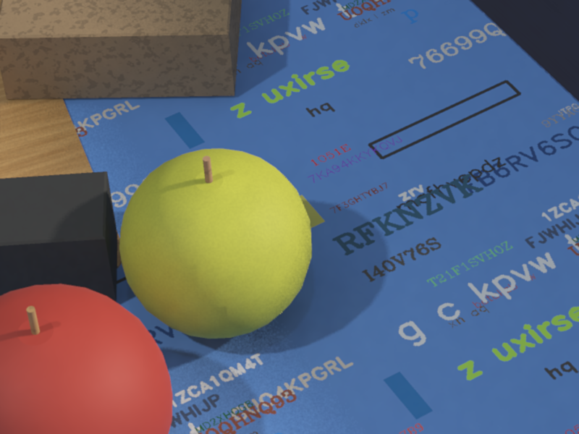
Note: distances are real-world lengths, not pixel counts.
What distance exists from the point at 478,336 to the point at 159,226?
116 millimetres

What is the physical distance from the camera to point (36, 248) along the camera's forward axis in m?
0.675

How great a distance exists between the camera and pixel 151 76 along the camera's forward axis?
2.498 ft

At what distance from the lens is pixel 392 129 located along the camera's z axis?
0.753m

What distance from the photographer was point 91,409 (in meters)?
0.592

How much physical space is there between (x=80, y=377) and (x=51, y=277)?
0.324ft

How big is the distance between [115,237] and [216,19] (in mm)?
97

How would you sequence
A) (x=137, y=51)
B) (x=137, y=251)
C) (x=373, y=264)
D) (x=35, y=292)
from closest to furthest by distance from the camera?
(x=35, y=292) < (x=137, y=251) < (x=373, y=264) < (x=137, y=51)

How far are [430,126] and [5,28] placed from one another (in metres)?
0.164

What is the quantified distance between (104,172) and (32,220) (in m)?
0.032

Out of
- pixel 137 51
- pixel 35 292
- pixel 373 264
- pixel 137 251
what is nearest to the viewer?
pixel 35 292

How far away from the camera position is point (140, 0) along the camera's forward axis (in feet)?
2.493

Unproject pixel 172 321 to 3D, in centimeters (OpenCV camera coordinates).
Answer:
(-3.9, 3.4, 66.3)

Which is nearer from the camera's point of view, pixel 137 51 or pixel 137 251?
pixel 137 251

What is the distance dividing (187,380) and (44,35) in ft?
0.507

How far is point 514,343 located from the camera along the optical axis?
26.68 inches

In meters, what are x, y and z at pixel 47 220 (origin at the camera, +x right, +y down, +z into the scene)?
(-0.082, 0.001, 0.680)

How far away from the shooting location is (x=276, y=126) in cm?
75.7

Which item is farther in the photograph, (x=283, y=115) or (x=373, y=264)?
(x=283, y=115)

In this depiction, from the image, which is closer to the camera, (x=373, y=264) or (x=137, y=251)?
(x=137, y=251)

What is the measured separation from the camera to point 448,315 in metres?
0.688

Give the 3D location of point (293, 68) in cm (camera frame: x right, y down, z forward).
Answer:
(0.2, -5.8, 77.9)

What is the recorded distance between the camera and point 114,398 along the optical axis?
23.45 inches
